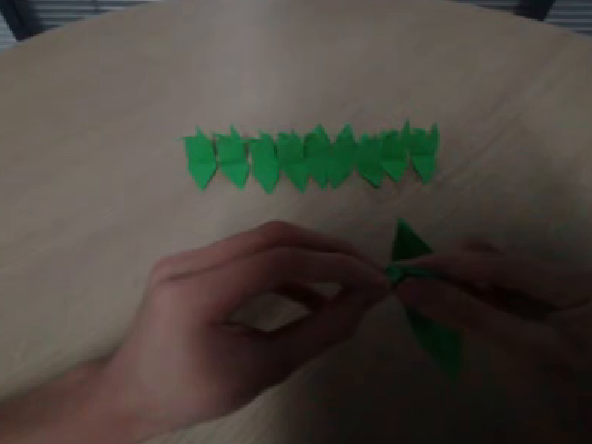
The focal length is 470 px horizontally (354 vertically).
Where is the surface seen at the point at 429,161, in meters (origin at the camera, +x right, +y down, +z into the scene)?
(0.118, -0.072, 0.410)

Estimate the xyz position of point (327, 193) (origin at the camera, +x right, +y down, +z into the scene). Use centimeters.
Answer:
(2.5, -3.3, 38.6)

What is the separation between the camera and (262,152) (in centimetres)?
39.1

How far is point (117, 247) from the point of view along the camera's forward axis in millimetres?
347

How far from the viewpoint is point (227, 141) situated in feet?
1.27

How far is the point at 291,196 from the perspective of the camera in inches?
14.99

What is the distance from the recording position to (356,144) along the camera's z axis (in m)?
0.40

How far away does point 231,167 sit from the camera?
15.28 inches

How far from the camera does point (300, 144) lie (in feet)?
1.29

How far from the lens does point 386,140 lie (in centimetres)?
39.6

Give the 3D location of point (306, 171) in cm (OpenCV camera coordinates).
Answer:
(0.9, -5.8, 39.2)

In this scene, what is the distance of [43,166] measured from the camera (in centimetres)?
38.3

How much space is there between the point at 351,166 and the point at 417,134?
0.07 m
